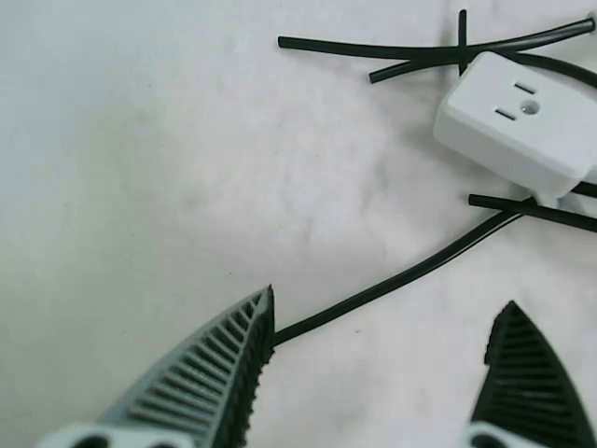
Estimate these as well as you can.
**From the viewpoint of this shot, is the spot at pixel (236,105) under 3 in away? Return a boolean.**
false

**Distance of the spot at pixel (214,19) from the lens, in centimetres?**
19.9 cm, roughly.

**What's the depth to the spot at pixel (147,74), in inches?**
Somewhere near 7.8 in.

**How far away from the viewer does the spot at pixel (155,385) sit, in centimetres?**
Roughly 8.3 cm.

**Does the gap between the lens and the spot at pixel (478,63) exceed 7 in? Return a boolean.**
false

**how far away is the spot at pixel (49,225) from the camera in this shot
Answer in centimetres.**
Depth: 19.3 cm.

